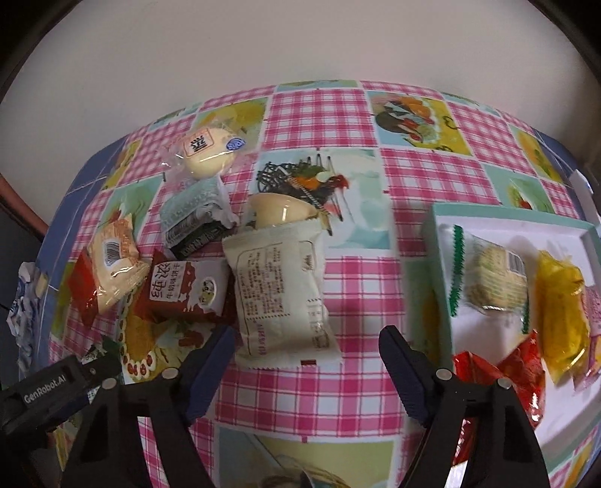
Along the camera's viewing axis, the spot at (276, 371) is 13.7 centimetres out.
The camera depth at the spot at (393, 284) is 15.1 centimetres.
Of the spot at (470, 108) and the spot at (358, 304), the one nearer the lens is the spot at (358, 304).
